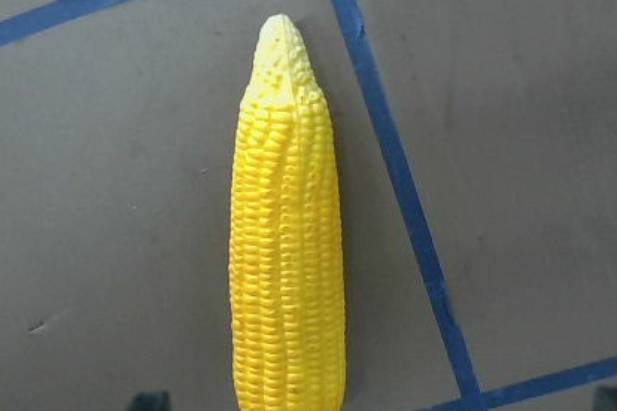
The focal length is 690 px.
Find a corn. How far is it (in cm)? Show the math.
Location: (286, 297)
Edge pixels: (231, 230), (340, 228)
Size in the image = sqrt((340 - 231)^2 + (230 - 228)^2) = 109 px
Physical size ≈ 4.6 cm
Distance from the camera = focal length * physical size / size in the image = 690 * 4.6 / 109 = 29.1 cm
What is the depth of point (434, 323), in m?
0.332
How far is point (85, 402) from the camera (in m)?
0.349
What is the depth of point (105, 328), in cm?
34.1
